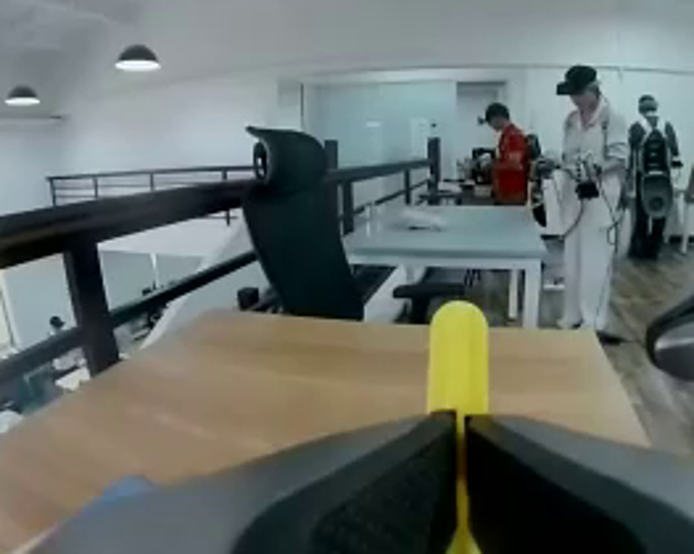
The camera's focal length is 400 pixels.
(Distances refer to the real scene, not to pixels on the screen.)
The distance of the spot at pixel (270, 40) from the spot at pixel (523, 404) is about 5.55 metres.
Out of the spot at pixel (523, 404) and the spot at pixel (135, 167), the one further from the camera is the spot at pixel (135, 167).
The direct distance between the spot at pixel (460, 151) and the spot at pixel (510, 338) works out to 4.47 metres.
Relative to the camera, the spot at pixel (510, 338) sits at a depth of 0.67 metres.
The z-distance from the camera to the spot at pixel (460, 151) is 4.66 metres.
